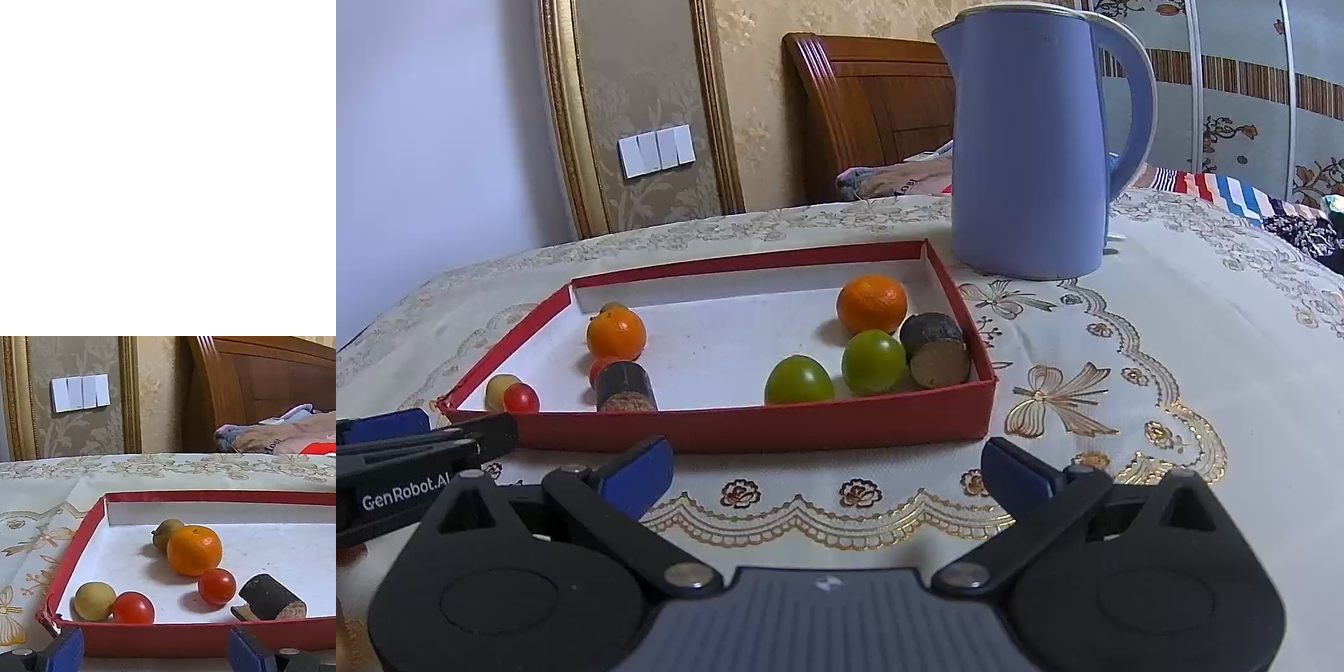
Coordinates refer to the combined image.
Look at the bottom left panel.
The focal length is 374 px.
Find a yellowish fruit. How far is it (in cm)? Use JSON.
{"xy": [94, 601], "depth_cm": 24.1}
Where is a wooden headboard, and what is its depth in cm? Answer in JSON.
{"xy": [270, 382], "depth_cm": 143.5}
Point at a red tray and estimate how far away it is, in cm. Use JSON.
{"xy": [334, 633], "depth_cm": 20.6}
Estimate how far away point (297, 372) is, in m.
1.588
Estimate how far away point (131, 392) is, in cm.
105.9
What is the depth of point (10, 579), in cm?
30.6
